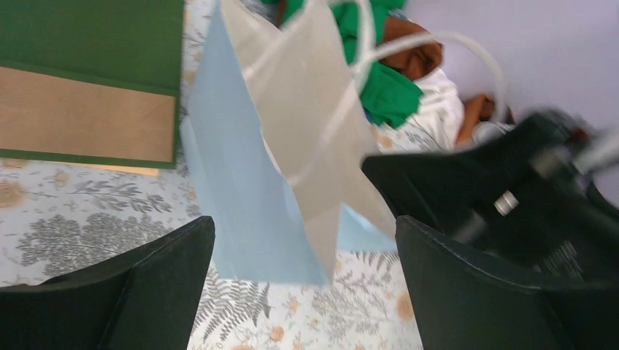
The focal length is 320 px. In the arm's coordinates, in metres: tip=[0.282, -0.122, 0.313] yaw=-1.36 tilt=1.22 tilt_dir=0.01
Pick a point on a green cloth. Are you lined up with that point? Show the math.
Green cloth: at (390, 96)
Spot straight below the gripper: (197, 252)
Gap right in the image ≈ 0.271 m
Gap up in the image ≈ 0.260 m
Image right, in the arm's axes = (cos(yaw), sin(yaw)) = (cos(-1.36), sin(-1.36)) = (0.209, -0.978)
Image up, in the arm's axes = (-sin(yaw), cos(yaw)) = (0.978, 0.209)
Move = gap right · image right + gap up · image up = 0.271 · (0.209, -0.978) + 0.260 · (0.978, 0.209) = (0.311, -0.211) m
Target = tip + move = (0.282, -0.122) + (0.311, -0.211) = (0.593, -0.333) m
Length of the move = √(0.311² + (-0.211)²) = 0.376 m
Lined up (within 0.02 m)? 0.376 ≥ 0.02, so no
